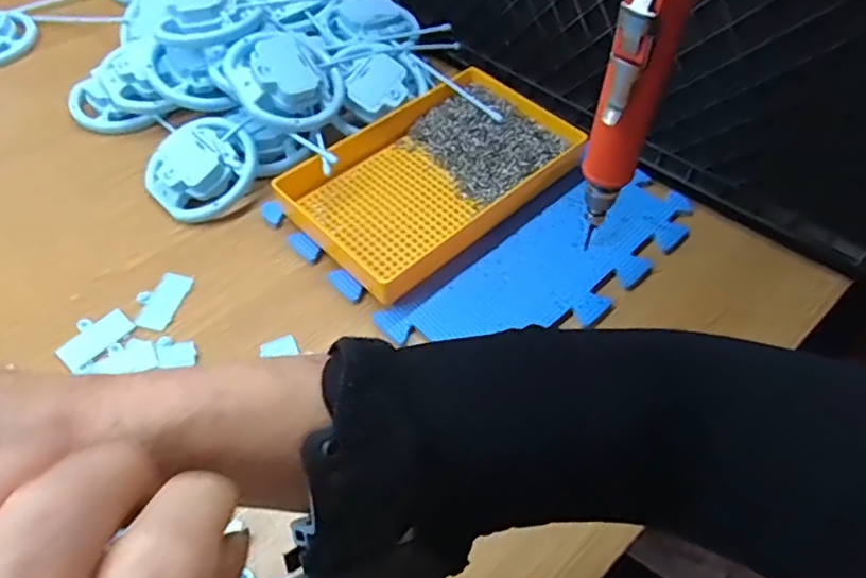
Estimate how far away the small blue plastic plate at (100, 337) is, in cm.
46.8
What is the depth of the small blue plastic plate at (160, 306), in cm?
49.2
